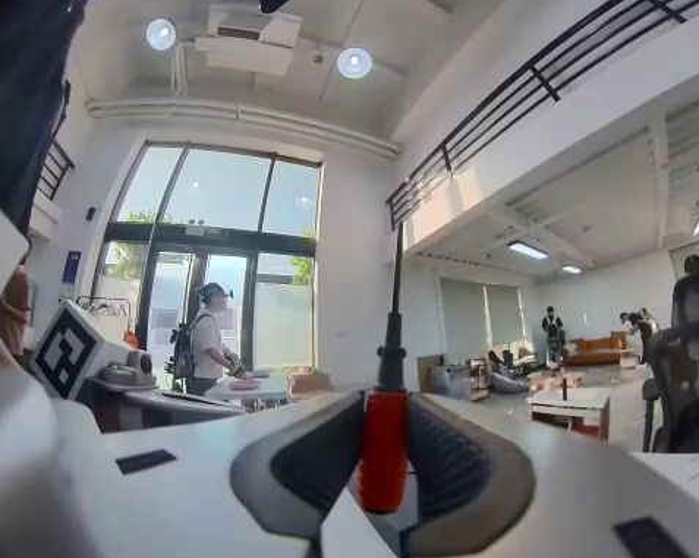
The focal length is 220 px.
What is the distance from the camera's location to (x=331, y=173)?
3.984 meters

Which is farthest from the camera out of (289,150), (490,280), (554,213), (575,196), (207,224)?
(490,280)

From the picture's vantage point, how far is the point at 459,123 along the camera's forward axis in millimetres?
2547

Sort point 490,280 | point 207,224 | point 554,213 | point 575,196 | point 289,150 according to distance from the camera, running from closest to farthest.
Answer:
point 575,196 < point 554,213 < point 207,224 < point 289,150 < point 490,280

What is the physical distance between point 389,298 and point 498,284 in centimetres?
346.3

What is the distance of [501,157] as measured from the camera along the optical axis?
163.4cm

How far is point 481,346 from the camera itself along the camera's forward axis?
4353 mm

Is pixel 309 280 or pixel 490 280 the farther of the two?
pixel 490 280

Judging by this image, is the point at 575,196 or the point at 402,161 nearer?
the point at 575,196

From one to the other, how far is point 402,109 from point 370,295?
11.940ft

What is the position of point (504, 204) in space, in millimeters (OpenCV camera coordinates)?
(1934, -978, 2283)

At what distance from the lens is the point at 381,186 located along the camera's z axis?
4273 mm

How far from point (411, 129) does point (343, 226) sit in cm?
236.7

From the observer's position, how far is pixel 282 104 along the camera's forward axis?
150.87 inches

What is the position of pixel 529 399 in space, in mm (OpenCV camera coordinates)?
(1468, 1027, 1318)

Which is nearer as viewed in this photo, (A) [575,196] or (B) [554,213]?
(A) [575,196]

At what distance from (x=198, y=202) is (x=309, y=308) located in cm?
259.7

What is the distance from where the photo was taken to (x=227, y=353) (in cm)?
201.5

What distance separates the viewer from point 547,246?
3168 mm

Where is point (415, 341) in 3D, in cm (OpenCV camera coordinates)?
(115.2, 113.1, 369.8)

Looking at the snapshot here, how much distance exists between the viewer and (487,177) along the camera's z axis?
1.822m

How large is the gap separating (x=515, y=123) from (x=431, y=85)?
6.413ft

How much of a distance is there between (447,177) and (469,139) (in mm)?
587
